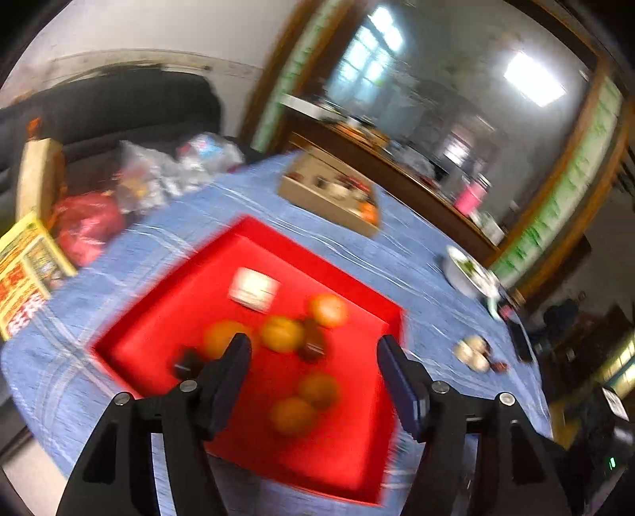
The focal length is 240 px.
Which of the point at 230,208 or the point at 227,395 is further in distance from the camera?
the point at 230,208

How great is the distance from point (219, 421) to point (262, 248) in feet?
0.795

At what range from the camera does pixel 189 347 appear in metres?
0.169

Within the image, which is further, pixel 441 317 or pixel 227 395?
pixel 441 317

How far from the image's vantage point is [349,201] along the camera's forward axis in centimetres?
51.1

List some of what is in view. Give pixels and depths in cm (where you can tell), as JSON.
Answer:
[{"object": "blue-clothed desk", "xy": [420, 261], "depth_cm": 49.5}, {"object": "cardboard box", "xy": [329, 195]}, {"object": "pale block", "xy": [254, 291], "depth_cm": 20.8}, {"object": "small dark fruit", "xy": [186, 363], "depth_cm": 14.1}, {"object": "red tray", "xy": [190, 286], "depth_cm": 20.8}]

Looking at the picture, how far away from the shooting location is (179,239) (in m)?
0.232

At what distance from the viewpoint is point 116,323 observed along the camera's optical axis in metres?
0.123

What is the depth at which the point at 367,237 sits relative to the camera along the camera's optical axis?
0.422 m

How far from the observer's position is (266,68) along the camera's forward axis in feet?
3.072

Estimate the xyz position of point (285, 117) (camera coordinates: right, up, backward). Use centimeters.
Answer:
(-13.9, 76.7, -101.7)

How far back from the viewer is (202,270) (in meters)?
0.226

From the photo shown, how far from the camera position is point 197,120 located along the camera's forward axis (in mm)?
858

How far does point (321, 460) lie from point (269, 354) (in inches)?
3.99

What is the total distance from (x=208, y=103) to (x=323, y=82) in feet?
1.924

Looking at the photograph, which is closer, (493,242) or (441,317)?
(441,317)

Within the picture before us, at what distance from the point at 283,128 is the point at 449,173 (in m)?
0.818

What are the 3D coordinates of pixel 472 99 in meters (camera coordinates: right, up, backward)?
(0.694, 0.763, -0.690)
